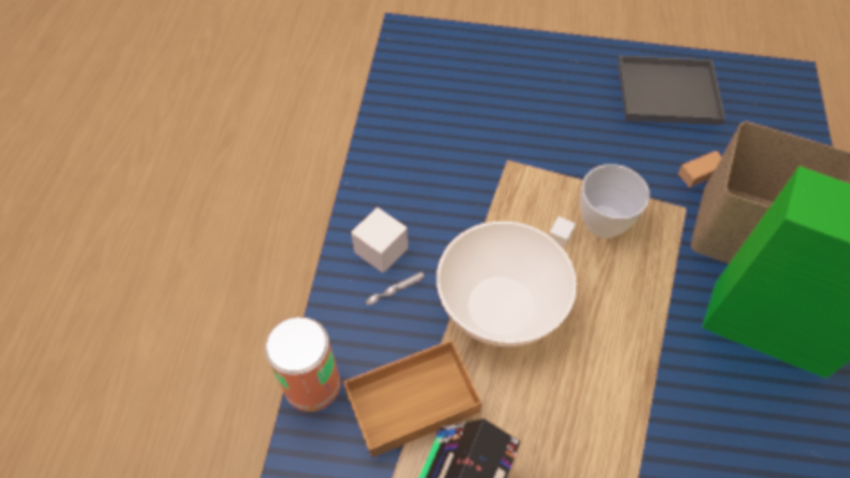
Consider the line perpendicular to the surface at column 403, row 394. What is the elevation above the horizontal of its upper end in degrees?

roughly 90°

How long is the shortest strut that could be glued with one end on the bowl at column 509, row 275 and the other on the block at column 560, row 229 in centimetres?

roughly 5.6cm

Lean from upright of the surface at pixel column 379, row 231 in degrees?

roughly 90°

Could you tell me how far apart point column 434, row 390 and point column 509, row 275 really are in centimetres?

roughly 18.5cm

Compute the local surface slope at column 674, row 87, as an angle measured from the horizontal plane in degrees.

roughly 0°

